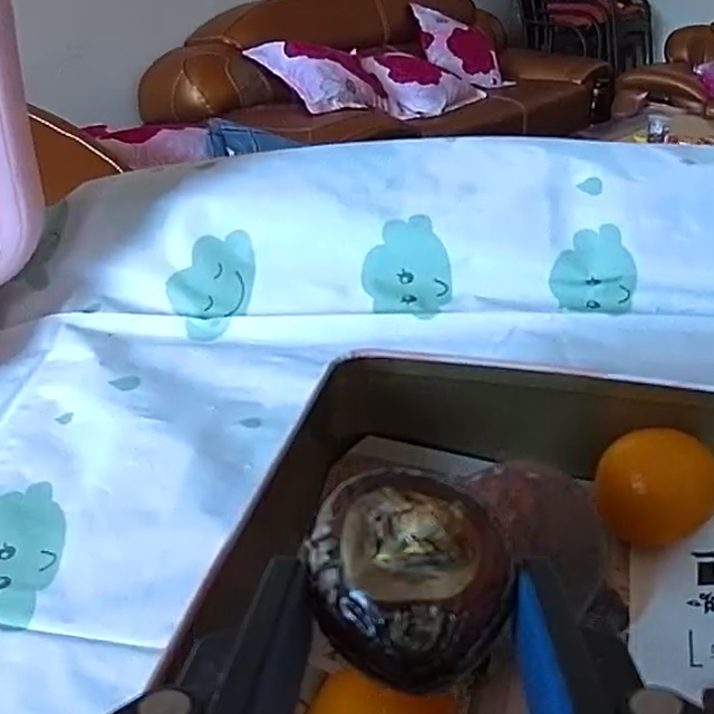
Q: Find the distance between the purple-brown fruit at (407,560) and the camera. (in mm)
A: About 108 mm from the camera.
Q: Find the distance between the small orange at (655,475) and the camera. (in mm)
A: About 187 mm from the camera.
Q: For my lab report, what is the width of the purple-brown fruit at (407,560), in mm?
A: Approximately 37 mm.
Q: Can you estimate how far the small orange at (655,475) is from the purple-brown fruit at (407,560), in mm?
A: They're about 106 mm apart.
